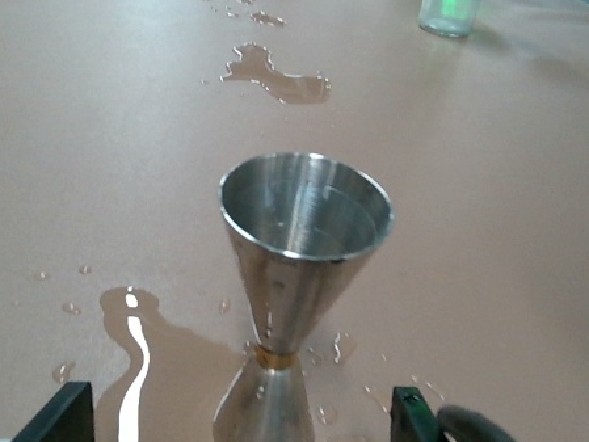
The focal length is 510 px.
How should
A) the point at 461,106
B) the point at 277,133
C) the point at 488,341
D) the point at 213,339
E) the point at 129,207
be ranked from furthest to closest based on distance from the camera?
1. the point at 461,106
2. the point at 277,133
3. the point at 129,207
4. the point at 488,341
5. the point at 213,339

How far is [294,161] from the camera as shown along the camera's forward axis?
0.511 ft

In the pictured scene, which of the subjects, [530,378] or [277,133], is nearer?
[530,378]

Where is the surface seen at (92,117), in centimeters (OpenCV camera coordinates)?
(-16.0, -8.2, 39.5)

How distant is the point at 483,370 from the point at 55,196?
26.5cm

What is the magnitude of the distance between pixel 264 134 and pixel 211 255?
0.150 meters

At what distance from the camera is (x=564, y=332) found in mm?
280

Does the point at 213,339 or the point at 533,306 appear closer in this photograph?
the point at 213,339

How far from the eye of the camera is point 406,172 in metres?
0.389

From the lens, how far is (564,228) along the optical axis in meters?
0.357

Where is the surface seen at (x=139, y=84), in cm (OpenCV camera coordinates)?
(-14.0, -12.3, 45.1)

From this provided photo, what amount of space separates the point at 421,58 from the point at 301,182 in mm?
498

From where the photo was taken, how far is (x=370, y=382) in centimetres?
23.7

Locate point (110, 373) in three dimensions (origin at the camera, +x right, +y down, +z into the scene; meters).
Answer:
(-0.081, 0.067, 0.221)

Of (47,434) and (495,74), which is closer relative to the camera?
(47,434)

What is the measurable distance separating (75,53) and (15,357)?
1.193 feet

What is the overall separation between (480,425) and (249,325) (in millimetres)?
159

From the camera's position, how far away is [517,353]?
26.3cm

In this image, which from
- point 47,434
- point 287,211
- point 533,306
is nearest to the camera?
point 47,434

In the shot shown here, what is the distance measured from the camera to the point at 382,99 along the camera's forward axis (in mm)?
491

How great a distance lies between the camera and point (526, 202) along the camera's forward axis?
1.238 feet

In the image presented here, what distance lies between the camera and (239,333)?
248 mm

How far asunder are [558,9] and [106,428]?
38.23 inches
